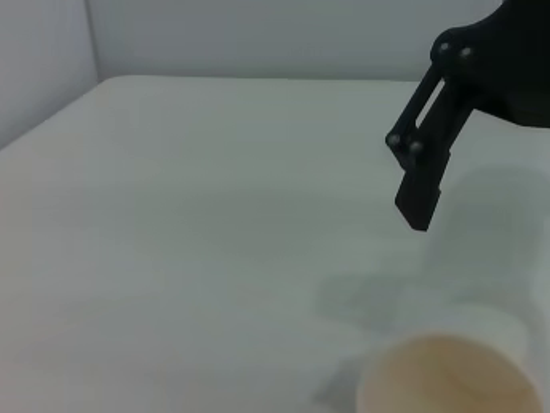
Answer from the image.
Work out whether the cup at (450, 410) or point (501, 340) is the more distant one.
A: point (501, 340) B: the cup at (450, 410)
A
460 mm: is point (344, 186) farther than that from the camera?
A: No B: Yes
B
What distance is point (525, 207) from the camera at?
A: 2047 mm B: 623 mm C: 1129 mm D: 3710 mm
B
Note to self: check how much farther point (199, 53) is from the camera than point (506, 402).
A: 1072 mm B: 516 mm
B
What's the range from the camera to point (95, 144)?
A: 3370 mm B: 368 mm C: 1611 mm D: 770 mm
D
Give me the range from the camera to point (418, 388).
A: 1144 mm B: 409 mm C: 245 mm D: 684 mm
B
